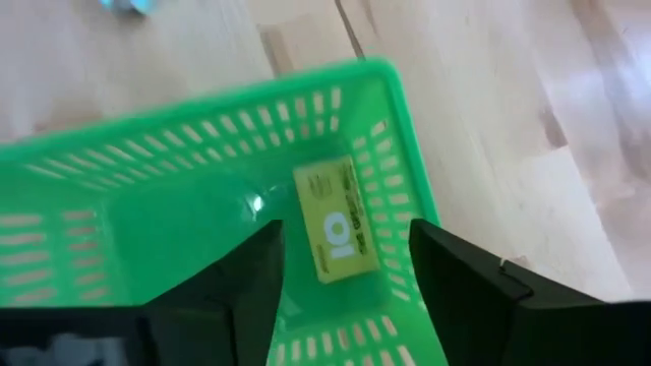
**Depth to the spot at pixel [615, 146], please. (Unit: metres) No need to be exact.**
0.18 m

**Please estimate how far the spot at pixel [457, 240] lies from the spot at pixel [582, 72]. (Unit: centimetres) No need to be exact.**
16 cm

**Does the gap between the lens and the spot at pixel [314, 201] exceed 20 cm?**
No

